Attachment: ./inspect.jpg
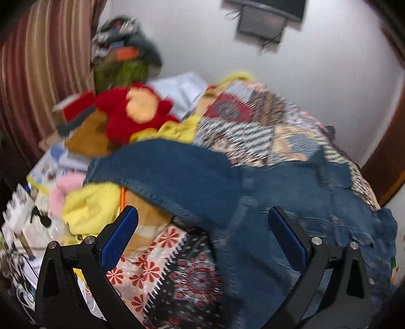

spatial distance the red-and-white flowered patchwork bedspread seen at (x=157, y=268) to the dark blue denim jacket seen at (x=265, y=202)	236 millimeters.
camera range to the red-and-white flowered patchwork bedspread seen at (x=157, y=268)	210 millimeters.
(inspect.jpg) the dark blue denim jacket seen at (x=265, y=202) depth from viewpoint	283 millimeters.
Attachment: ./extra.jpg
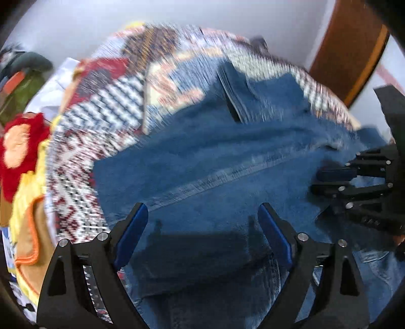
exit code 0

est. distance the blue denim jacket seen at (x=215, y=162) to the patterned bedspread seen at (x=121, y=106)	202 millimeters.
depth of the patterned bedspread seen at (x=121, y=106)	244 millimeters.
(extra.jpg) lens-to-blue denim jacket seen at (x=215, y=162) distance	183 millimeters.
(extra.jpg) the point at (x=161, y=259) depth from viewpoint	132 millimeters.
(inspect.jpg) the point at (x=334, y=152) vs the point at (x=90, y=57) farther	The point at (x=90, y=57).
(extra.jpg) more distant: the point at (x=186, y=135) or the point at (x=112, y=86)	The point at (x=112, y=86).
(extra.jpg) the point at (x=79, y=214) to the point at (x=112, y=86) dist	253 millimeters.
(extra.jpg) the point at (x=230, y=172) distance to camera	177 millimeters.
